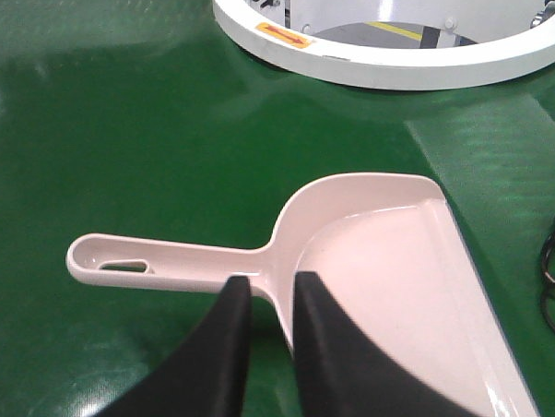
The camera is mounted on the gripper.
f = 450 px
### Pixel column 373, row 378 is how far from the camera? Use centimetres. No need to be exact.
I'd say 7 cm.

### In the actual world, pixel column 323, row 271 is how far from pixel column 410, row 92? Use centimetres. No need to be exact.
I get 28 cm.

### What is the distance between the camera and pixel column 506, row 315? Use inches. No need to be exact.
Its depth is about 14 in.

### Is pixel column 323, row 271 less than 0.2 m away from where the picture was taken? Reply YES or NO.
NO

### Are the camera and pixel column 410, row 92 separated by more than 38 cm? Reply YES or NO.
YES

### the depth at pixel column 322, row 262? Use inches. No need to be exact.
Pixel column 322, row 262 sits about 15 in away.

